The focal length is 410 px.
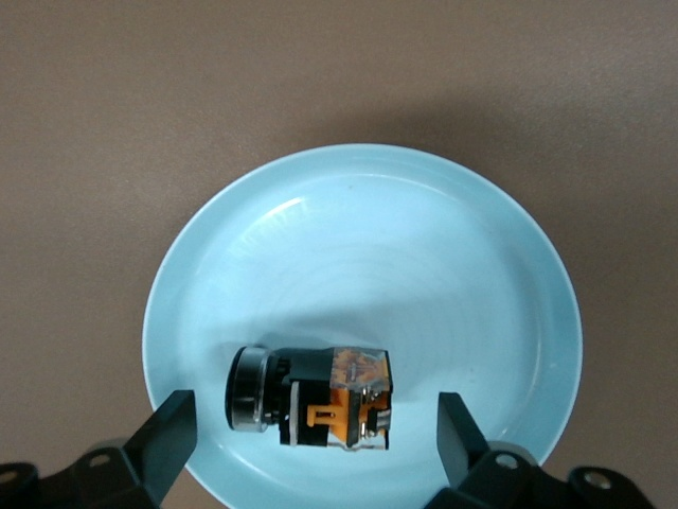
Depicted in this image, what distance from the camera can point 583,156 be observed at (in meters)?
0.172

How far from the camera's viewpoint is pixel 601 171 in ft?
0.569

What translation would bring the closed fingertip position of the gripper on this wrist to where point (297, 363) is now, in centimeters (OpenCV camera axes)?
(-0.9, -1.9, 0.7)

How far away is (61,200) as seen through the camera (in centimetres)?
18.0

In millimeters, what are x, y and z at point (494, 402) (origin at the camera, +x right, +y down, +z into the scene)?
(71, 67, 191)

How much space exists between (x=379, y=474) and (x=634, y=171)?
7.13 inches

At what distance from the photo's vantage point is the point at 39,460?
209mm

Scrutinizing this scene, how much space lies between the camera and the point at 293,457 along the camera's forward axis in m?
0.201

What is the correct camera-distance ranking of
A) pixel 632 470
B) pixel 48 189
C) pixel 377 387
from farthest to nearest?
pixel 632 470, pixel 48 189, pixel 377 387

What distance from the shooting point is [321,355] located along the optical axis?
7.01 inches

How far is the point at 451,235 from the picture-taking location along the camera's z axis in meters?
0.172

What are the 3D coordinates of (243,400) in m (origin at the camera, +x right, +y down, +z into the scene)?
(-0.040, 0.056, 0.163)

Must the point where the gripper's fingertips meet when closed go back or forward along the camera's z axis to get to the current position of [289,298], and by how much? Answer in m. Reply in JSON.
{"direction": "forward", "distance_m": 0.019}

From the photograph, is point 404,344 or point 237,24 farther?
point 404,344

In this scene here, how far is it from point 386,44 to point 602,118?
94 millimetres

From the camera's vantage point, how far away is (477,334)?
0.605 ft

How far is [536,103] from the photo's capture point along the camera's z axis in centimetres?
16.8

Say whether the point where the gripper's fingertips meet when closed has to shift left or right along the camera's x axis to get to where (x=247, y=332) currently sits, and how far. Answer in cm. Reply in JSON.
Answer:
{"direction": "left", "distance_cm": 3.3}

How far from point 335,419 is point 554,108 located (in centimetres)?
15.4

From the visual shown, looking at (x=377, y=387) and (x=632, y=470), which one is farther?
(x=632, y=470)

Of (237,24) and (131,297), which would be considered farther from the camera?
(131,297)

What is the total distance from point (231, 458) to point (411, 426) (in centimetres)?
8.8

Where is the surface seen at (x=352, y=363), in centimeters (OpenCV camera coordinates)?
(0.4, 4.4, 17.4)

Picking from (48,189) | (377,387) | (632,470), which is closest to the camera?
(377,387)

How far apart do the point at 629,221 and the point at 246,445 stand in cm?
20.4

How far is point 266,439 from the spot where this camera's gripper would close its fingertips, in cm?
5.0

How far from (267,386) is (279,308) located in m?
0.035
